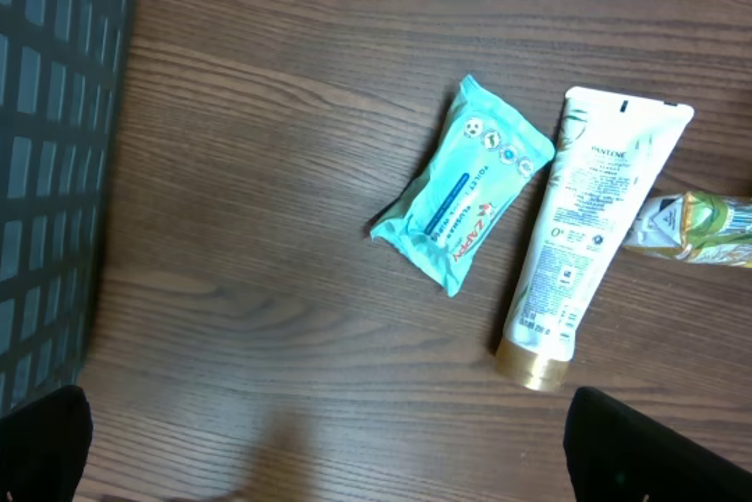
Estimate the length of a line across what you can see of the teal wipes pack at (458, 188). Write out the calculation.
Actual size ≈ 12.4 cm
Opposite edges: (409, 258), (514, 109)
Apparent size = √((514 - 409)² + (258 - 109)²) = 182 px
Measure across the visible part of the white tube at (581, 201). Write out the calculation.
Actual size ≈ 21.6 cm
Opposite edges: (499, 370), (633, 97)
Apparent size = √((633 - 499)² + (370 - 97)²) = 304 px
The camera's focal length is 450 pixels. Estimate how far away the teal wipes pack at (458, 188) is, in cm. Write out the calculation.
Depth = focal length · actual size / apparent size = 450 · 12.4 / 182 = 30.7 cm
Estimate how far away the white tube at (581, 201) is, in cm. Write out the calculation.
Depth = focal length · actual size / apparent size = 450 · 21.6 / 304 = 32.0 cm
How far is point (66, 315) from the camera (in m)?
0.27
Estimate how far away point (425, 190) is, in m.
0.31
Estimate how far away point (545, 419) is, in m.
0.37
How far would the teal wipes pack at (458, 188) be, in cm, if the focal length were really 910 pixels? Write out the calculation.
Depth = focal length · actual size / apparent size = 910 · 12.4 / 182 = 62.0 cm
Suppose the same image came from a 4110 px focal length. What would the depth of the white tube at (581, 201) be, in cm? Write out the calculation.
Depth = focal length · actual size / apparent size = 4110 · 21.6 / 304 = 292.0 cm
